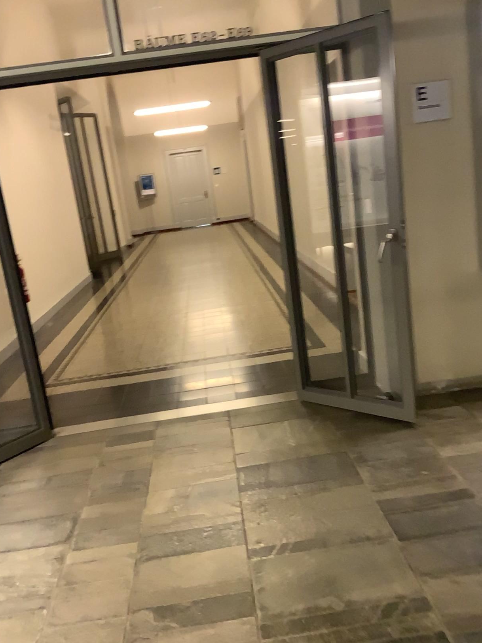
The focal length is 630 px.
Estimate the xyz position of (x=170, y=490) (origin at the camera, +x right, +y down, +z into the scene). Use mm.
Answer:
(-343, 826, 3101)

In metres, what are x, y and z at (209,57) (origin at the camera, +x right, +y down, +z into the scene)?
(-0.18, -1.55, 3.70)

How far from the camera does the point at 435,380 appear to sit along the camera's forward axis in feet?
12.9

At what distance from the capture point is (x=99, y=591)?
2.40 m

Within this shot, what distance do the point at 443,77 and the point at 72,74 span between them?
211cm

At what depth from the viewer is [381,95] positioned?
3.49 m

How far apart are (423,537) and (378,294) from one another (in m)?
1.39

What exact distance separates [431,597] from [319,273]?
9.12ft

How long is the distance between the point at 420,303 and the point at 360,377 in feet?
1.90

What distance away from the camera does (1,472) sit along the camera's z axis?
354 cm

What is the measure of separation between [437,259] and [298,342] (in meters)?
0.98

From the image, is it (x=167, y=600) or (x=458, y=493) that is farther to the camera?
(x=458, y=493)

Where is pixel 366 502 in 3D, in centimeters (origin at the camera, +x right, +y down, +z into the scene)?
(55, 79, 277)

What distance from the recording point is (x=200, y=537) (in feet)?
8.74

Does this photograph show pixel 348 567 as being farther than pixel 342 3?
No

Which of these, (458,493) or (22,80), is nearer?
(458,493)

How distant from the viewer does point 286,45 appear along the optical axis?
11.9ft

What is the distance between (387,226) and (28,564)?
2469 millimetres

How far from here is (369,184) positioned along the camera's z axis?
376 cm

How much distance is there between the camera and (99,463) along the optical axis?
138 inches

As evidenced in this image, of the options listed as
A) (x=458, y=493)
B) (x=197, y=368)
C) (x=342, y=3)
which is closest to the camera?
(x=458, y=493)

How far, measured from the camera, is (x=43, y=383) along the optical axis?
4.46 m

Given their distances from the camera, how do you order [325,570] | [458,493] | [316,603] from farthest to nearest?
[458,493] → [325,570] → [316,603]
